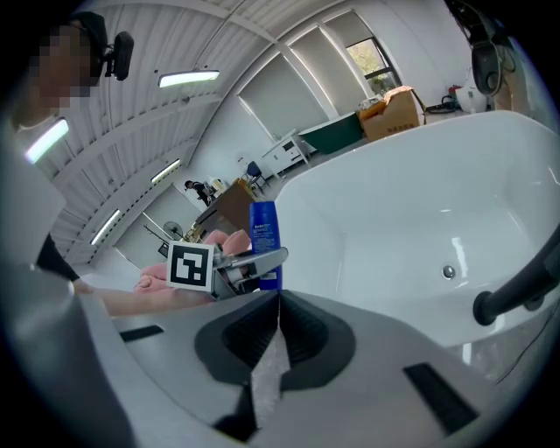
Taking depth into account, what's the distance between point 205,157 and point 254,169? 2.57 m
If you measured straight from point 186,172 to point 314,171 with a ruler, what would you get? 6.06 m
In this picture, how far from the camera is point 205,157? 4.20 m
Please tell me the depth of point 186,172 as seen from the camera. 4.61 m
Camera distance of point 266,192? 3.31 m
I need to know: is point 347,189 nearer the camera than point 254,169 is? yep
